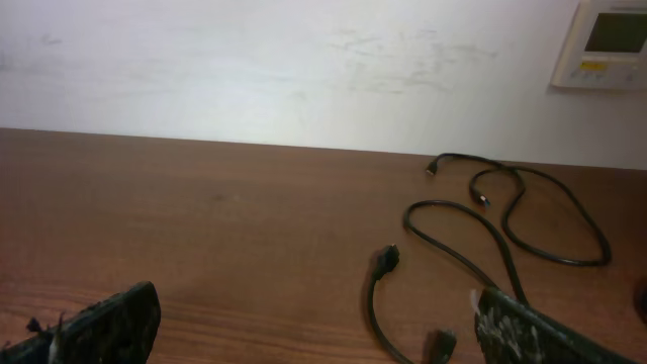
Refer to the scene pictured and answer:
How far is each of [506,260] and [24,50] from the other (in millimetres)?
859

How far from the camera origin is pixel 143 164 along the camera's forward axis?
1.808 ft

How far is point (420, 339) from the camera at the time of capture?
0.279 m

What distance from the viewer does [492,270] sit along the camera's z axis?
0.355 metres

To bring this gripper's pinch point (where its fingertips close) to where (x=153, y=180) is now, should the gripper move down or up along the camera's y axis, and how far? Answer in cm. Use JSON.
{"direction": "up", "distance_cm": 3.6}

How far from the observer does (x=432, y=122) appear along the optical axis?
1.946 feet

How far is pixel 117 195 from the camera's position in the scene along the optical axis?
46.3cm

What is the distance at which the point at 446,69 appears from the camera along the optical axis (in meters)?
0.547

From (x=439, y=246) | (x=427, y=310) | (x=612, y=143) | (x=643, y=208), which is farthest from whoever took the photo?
(x=612, y=143)

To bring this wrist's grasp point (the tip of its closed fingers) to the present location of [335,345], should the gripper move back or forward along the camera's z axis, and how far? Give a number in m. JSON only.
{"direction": "forward", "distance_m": 0.177}

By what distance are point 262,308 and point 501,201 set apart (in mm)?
378

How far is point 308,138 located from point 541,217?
1.301 ft

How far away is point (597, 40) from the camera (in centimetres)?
49.3

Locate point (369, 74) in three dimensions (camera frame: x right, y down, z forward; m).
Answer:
(0.084, -0.184, 0.563)

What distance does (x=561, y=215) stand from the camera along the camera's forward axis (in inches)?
17.91

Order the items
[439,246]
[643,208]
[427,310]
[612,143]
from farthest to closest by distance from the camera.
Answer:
[612,143]
[643,208]
[439,246]
[427,310]

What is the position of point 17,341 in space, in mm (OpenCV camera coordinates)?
(-248, 131, 267)

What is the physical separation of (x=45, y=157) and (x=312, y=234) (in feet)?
1.656

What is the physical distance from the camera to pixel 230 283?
32.8 cm

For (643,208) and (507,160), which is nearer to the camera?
(643,208)

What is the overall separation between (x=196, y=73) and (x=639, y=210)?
0.736 m

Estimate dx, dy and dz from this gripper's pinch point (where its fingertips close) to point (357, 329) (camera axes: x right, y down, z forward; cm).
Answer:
(3.2, 9.4, 19.1)

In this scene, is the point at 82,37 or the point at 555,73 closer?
the point at 555,73

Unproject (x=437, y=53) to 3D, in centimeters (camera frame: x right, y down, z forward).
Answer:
(19.2, -21.1, 53.7)

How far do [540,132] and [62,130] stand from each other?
0.934 m

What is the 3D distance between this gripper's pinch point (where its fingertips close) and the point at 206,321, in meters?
0.236

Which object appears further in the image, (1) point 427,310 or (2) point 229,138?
(2) point 229,138
